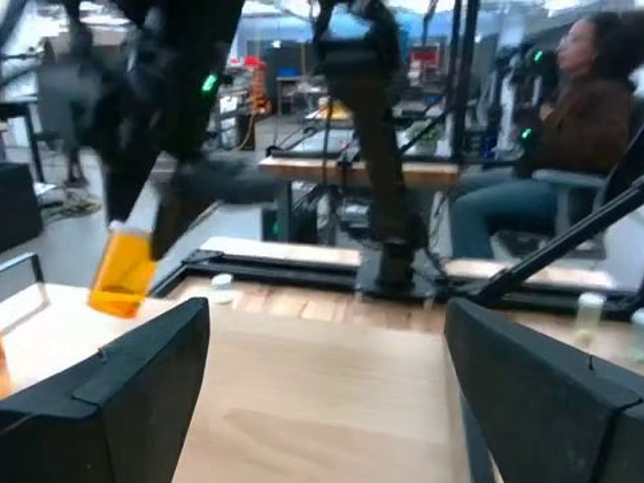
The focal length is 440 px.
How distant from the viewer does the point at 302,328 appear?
1.169ft

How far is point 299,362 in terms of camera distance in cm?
31.4

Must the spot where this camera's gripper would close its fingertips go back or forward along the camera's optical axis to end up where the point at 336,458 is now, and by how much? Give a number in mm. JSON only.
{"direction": "forward", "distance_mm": 126}

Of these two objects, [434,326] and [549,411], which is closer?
[549,411]

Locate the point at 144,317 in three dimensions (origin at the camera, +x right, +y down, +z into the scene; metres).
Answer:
(-0.153, 0.065, 0.363)

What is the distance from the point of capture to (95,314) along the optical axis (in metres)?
0.367

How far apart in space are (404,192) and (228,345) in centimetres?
37.8

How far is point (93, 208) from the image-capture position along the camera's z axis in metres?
3.663

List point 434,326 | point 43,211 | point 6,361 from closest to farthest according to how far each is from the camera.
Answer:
point 6,361 < point 434,326 < point 43,211

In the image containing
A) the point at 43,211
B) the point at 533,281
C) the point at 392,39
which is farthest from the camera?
the point at 43,211

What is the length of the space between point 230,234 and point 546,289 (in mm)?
2637

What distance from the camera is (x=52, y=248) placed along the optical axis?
288.4 centimetres

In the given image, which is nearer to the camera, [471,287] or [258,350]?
[258,350]

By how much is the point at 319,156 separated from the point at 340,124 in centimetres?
33.4

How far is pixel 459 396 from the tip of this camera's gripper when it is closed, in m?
0.208

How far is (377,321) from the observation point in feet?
2.094

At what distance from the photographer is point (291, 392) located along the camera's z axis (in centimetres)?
28.4

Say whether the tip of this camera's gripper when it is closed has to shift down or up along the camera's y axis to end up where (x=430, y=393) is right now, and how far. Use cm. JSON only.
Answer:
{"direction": "down", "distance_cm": 8.0}

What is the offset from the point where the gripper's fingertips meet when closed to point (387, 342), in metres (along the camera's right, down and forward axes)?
(0.046, 0.059, 0.231)

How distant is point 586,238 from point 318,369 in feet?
1.574

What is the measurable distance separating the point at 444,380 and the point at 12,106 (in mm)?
4136

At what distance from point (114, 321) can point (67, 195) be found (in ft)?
13.009

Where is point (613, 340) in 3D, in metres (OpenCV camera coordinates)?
(0.392, 0.133, 0.601)

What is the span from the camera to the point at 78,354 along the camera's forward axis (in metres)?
0.314

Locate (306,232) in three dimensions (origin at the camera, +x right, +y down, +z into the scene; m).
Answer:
(-0.081, -0.044, 2.188)

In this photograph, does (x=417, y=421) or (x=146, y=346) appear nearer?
(x=146, y=346)

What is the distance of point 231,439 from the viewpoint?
0.802ft
